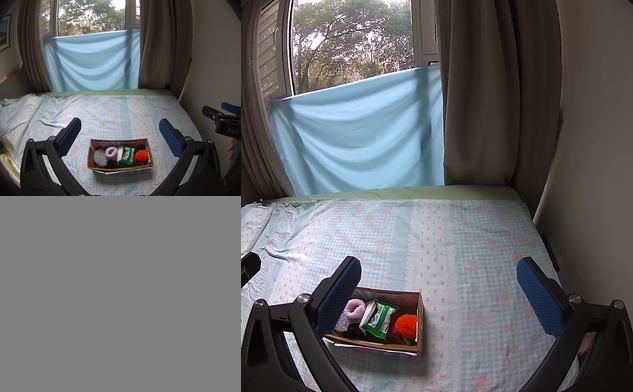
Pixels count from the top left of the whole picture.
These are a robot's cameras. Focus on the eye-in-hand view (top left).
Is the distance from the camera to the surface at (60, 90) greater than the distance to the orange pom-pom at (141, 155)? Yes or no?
yes
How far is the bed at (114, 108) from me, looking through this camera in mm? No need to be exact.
Its depth is about 778 millimetres.
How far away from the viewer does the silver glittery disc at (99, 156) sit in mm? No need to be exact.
I'd say 413 millimetres.
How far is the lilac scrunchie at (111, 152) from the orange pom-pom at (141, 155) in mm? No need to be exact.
I get 159 millimetres.
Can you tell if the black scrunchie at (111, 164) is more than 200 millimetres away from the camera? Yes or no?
yes
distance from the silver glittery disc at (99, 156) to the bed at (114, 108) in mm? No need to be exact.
Roughly 427 millimetres.
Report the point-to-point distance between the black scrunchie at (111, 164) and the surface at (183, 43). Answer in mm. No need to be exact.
Close to 1167 millimetres.
